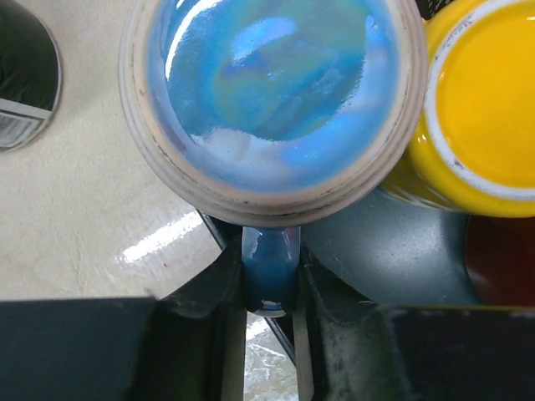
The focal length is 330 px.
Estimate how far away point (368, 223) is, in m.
0.20
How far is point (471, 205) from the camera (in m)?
0.12
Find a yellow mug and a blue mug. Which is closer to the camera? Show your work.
Yellow mug: at (466, 160), depth ≈ 11.1 cm
Blue mug: at (273, 109), depth ≈ 8.5 cm
Compare the depths: 8.5 < 11.1
Closer: blue mug
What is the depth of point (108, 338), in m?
0.03
